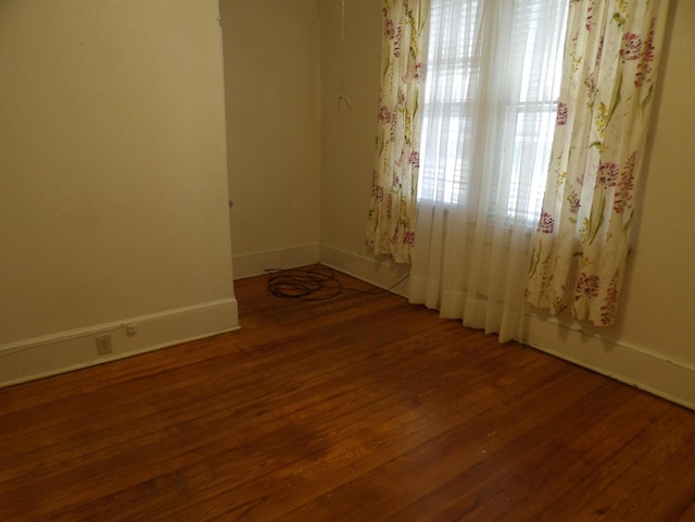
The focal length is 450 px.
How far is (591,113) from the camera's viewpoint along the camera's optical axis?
220 cm

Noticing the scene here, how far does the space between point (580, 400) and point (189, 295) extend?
2190mm

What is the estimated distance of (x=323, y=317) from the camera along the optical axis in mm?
3131

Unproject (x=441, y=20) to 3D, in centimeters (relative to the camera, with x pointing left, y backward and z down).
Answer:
(-58, -280, -148)

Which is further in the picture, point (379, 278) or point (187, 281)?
point (379, 278)

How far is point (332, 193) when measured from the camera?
409cm

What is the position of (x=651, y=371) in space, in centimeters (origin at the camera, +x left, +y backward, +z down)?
(-150, -225, 55)

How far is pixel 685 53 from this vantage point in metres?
1.96

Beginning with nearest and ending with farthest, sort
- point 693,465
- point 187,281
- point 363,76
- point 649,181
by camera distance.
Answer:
point 693,465 → point 649,181 → point 187,281 → point 363,76

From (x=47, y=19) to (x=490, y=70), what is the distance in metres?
2.24

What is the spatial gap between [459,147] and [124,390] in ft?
7.62

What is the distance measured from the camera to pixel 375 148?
357 cm

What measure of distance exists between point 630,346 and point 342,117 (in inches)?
106

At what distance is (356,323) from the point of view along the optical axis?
9.95ft

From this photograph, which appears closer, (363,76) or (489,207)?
(489,207)

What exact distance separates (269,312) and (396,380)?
1.19m

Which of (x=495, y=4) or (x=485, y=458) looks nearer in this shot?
(x=485, y=458)

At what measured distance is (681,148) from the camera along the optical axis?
203 cm

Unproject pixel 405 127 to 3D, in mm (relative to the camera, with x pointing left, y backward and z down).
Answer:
(-400, -3129, -916)

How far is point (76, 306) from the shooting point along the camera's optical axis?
2.37 meters

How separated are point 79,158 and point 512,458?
7.89 ft

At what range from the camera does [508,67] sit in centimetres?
250

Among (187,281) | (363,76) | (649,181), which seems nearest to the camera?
(649,181)
